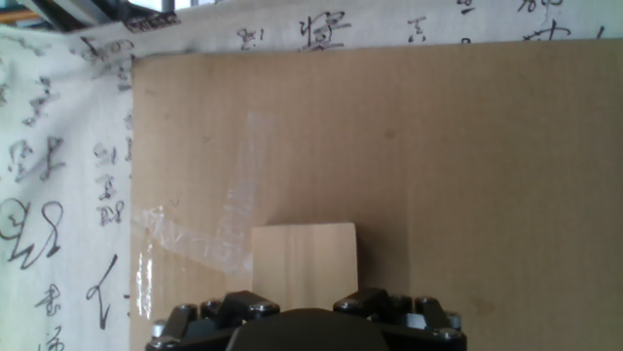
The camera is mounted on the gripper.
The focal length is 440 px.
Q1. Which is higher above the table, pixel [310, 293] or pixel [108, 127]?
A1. Pixel [310, 293]

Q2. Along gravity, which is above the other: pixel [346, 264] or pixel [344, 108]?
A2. Pixel [346, 264]

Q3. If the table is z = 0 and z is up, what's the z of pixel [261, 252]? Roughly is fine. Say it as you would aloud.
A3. Six centimetres

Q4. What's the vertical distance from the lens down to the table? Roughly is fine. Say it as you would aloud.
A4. Thirty centimetres

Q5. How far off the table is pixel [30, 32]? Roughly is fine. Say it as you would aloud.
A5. Five centimetres

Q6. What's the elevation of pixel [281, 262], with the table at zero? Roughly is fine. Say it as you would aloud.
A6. Six centimetres

